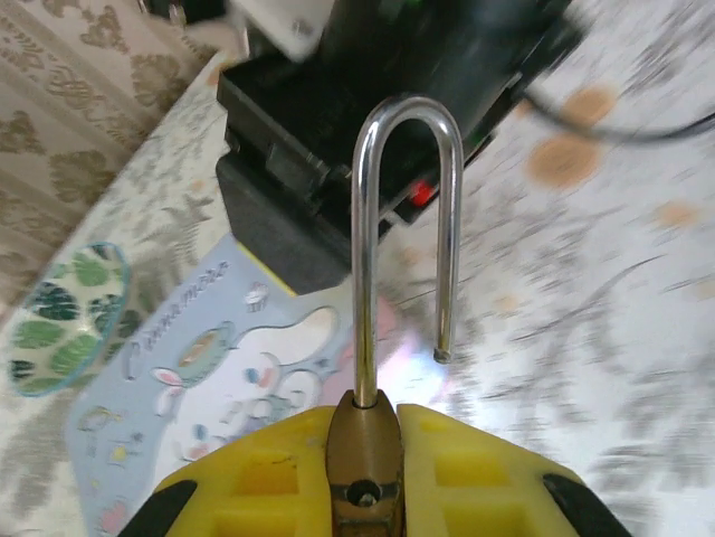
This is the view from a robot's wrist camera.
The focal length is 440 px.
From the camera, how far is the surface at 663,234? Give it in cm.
21.4 cm
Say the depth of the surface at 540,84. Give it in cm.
28.8 cm
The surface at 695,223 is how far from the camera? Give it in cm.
21.0 cm
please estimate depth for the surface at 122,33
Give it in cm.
46.6 cm
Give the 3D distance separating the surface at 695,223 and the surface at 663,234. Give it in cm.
1.4 cm
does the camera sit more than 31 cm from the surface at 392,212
no
